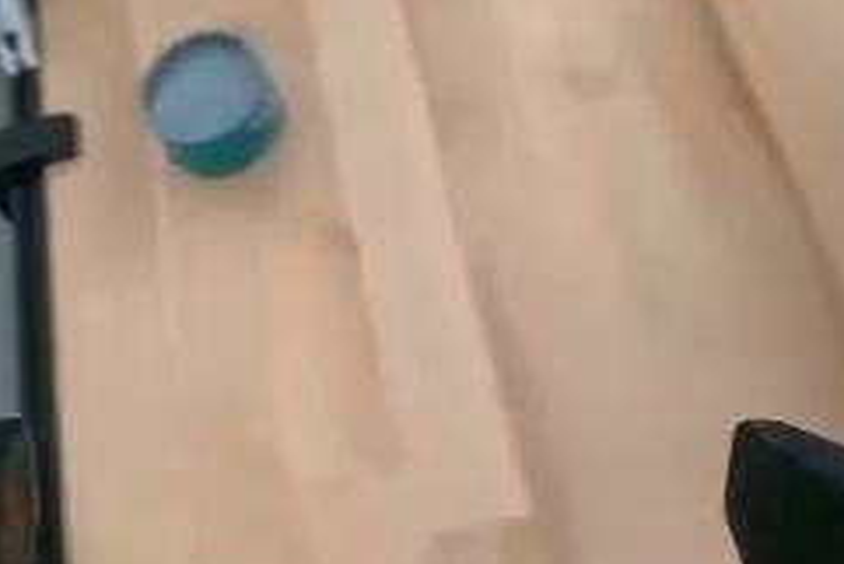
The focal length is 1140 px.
(1) Looking at the picture, what's the actual width of the smaller can located at (211,89)? A rough figure will do.
Solution: About 6 cm.
(2) How far does the camera sit from the smaller can located at (211,89)? A rough figure will do.
Solution: Its depth is about 54 cm.
